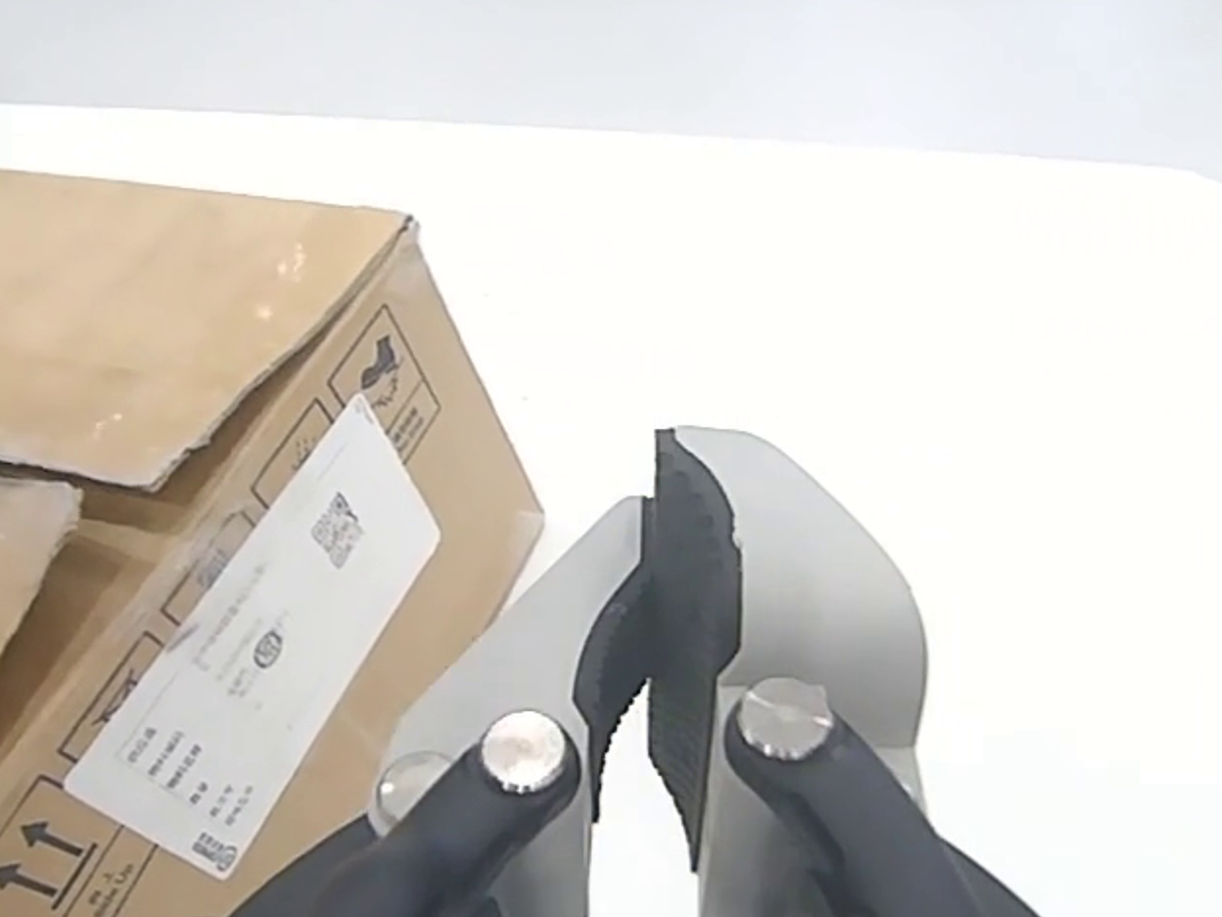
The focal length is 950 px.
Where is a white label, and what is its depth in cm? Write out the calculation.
Position in the image: (271, 624)
Endpoints: (131, 832), (414, 483)
Span in pixels = √((414 - 131)² + (832 - 483)²) = 449 px
Real span ≈ 12.9 cm
Depth = focal length × real span / span in pixels = 950 × 12.9 / 449 = 27.3 cm
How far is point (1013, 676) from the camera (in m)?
0.34
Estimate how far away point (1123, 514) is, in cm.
36.9
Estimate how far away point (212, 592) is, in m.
0.24
